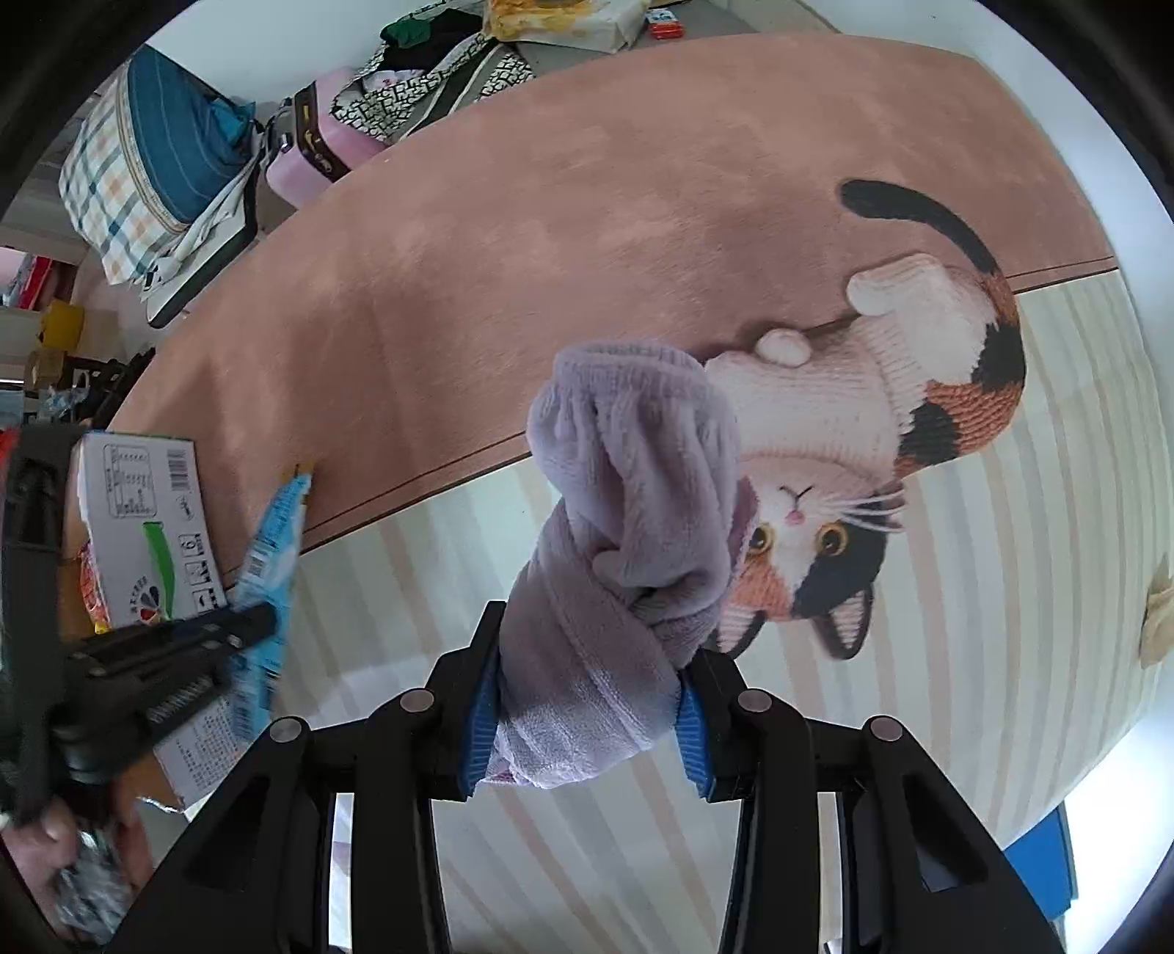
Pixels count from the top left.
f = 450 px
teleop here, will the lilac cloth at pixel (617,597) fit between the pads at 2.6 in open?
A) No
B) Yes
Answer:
B
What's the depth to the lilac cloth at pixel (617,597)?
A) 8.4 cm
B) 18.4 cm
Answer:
A
